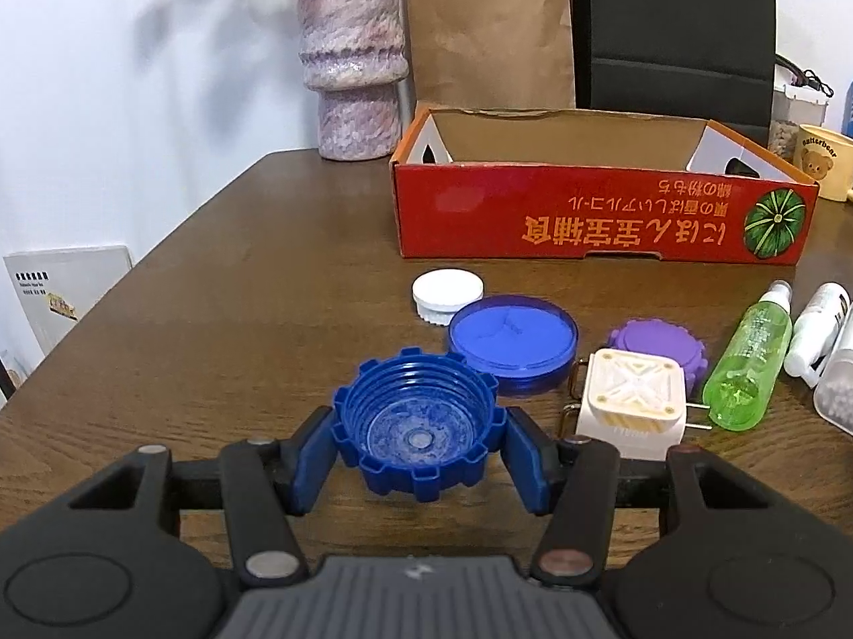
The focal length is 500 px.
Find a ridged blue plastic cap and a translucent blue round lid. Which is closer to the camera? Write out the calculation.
Ridged blue plastic cap: pixel (418, 436), depth ≈ 14.9 cm
Translucent blue round lid: pixel (513, 339), depth ≈ 24.6 cm
Compare the depths: 14.9 < 24.6
Closer to the camera: ridged blue plastic cap
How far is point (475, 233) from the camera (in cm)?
34.4
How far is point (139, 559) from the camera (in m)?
0.053
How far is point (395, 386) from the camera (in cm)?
15.9
